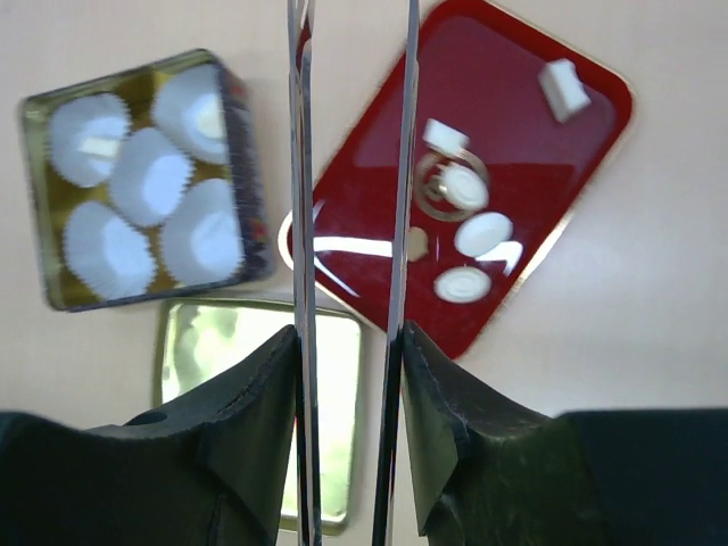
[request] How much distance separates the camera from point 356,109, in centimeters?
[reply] 35.2cm.
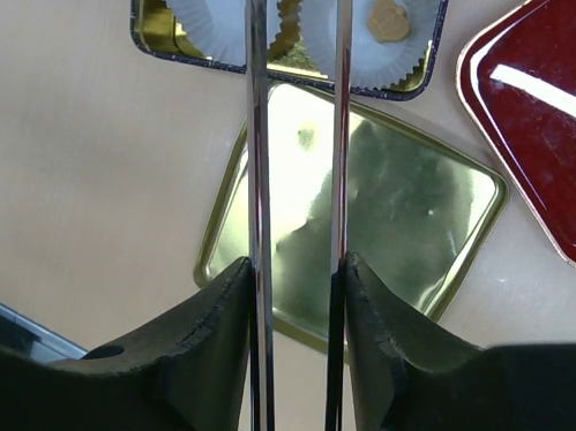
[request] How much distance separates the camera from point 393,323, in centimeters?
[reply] 8.8cm.
